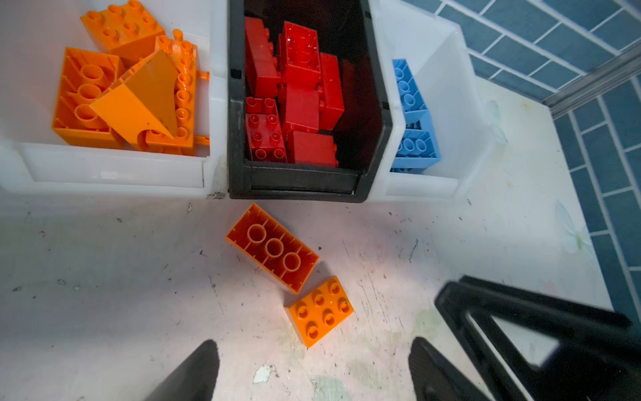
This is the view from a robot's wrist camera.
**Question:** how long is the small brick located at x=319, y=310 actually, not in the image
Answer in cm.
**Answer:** I'd guess 4.9 cm.

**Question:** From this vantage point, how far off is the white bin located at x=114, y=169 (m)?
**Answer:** 0.140 m from the camera.

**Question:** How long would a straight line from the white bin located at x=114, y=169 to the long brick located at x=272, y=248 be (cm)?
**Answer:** Roughly 11.0 cm.

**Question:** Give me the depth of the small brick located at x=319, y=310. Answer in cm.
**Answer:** Roughly 17.9 cm.

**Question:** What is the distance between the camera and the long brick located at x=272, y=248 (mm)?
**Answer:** Roughly 170 mm from the viewpoint.

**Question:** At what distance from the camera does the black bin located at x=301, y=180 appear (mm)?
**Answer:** Maybe 183 mm.

